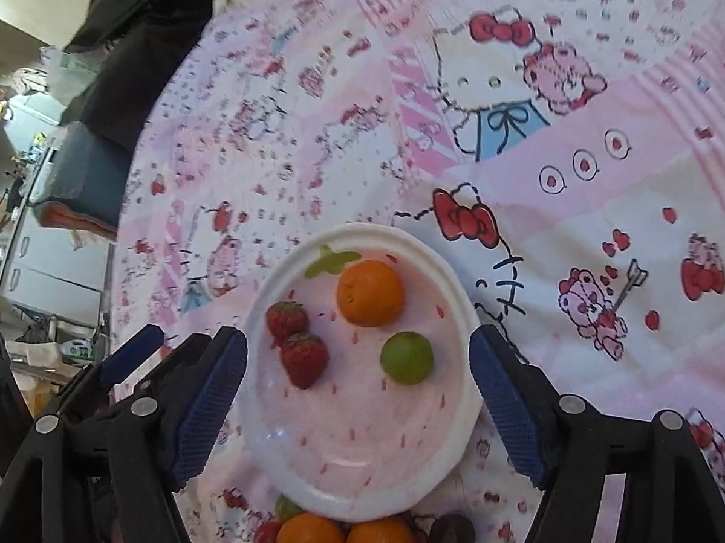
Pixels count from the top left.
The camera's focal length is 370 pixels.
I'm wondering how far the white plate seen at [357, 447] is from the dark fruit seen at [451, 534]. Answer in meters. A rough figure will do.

approx. 0.09 meters

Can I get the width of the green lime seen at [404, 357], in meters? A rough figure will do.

approx. 0.03 meters

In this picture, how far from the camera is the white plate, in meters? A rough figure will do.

approx. 0.22 meters

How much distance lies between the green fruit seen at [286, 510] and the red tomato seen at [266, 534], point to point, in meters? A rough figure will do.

approx. 0.04 meters

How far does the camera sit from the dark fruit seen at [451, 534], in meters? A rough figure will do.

approx. 0.15 meters

